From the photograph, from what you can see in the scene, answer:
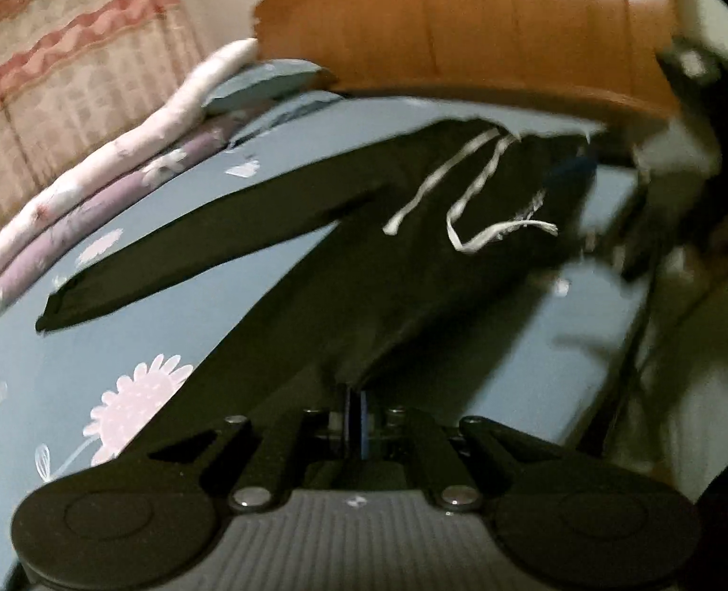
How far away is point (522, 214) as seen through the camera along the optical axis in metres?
0.340

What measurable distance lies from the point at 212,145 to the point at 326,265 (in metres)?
0.840

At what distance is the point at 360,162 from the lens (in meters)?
0.540

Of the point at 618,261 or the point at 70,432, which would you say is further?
the point at 70,432

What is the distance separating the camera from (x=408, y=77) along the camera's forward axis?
2.739 ft

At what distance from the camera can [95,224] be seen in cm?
76.6

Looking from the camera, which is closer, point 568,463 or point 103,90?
point 568,463

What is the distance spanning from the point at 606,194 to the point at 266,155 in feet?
2.211

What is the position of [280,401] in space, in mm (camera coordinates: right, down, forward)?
(-59, 75, 238)

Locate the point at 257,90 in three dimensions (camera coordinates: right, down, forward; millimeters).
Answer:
(-322, -635, 922)

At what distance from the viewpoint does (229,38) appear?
1.714 metres

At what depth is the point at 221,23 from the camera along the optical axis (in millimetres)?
1672

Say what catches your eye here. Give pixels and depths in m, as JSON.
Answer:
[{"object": "wooden headboard", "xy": [479, 47], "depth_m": 0.630}, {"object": "blue pillow", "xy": [266, 80], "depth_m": 0.906}, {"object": "blue flowered bed sheet", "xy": [100, 359], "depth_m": 0.335}]

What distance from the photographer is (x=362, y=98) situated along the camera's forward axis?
0.995 meters

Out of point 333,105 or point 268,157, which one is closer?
point 268,157

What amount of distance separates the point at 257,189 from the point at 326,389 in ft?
1.414

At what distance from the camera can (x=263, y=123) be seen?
0.964 metres

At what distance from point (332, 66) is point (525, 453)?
1.273 m
